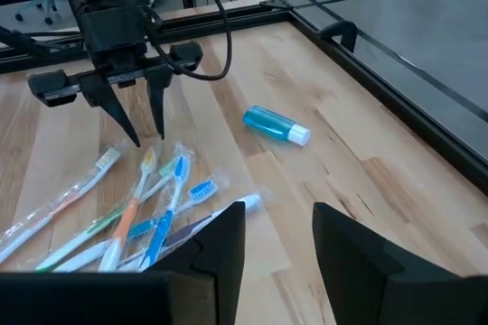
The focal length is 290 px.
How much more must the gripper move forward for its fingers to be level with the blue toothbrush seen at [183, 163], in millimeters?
Approximately 214 millimeters
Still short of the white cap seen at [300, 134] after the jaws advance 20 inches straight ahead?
No
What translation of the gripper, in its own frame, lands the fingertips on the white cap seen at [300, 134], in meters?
Right 0.050 meters, then down 0.038 meters, then forward 0.260 meters
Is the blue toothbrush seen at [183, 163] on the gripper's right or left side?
Left
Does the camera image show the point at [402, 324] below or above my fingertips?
Below
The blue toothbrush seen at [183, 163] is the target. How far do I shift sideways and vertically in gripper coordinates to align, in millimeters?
Left 87 millimeters, then down 61 millimeters
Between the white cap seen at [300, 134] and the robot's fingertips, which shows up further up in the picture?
The white cap seen at [300, 134]
